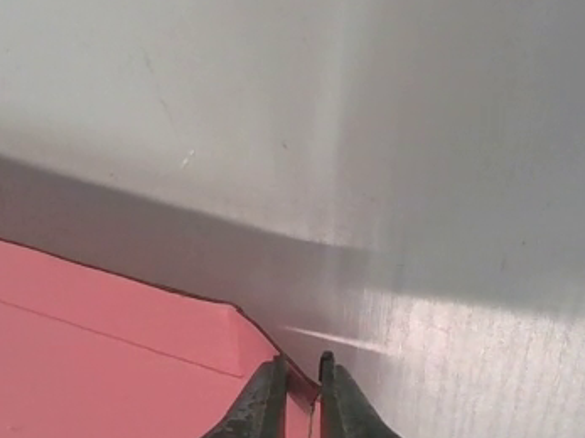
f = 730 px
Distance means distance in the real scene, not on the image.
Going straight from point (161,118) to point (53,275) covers 5.3 centimeters.
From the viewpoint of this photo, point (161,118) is 17.2 centimeters away.
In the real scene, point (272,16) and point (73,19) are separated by 4.9 centimeters, point to point.
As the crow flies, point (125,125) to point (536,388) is 11.3 centimeters.
